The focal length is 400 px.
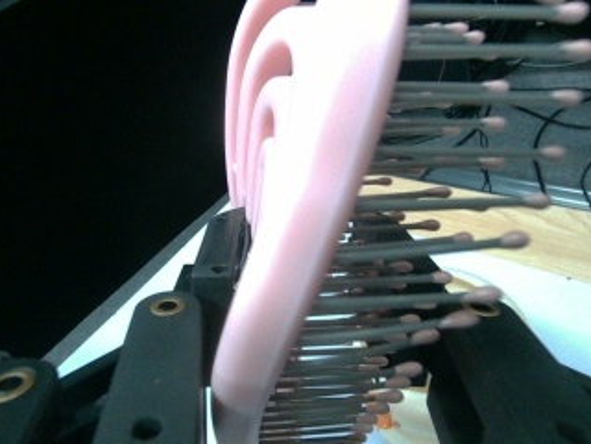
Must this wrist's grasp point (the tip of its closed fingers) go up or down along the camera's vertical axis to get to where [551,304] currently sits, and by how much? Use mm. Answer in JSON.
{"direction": "down", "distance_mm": 56}

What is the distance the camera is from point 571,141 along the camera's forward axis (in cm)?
131.0

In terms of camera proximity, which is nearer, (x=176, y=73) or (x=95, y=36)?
(x=95, y=36)

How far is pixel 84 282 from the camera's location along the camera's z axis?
108.9 cm

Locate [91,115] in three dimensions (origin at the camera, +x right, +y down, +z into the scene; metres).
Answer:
(-0.519, -0.270, 0.973)

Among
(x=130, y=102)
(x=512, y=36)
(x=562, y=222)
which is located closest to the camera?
(x=562, y=222)

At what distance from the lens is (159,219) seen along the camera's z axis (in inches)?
47.66

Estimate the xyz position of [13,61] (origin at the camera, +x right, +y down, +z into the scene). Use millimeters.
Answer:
(-623, -354, 828)

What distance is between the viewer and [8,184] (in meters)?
0.888

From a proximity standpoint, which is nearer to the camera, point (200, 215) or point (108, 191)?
point (108, 191)

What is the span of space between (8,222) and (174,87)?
1.846 ft

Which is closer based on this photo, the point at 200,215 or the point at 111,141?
the point at 111,141

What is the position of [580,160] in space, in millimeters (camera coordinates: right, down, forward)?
(826, -180, 1241)

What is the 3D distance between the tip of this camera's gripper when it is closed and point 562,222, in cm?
37.3

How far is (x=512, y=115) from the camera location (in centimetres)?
148.5

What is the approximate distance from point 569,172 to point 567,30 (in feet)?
2.373

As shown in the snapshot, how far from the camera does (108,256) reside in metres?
1.119

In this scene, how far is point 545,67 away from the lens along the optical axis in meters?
1.624

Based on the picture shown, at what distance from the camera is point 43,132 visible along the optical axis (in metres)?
0.908

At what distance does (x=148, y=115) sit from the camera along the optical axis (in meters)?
1.087

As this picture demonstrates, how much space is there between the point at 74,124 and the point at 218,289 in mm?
1062

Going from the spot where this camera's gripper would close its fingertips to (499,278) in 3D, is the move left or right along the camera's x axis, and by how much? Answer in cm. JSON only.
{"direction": "right", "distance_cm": 17.1}

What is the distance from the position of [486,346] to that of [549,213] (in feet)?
1.328

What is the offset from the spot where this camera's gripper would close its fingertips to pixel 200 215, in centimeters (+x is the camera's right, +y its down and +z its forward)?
(-32.1, -2.8, 121.7)

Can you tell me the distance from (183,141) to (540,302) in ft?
3.493

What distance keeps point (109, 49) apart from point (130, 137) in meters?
0.226

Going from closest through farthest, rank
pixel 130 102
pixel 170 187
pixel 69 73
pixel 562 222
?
1. pixel 562 222
2. pixel 69 73
3. pixel 130 102
4. pixel 170 187
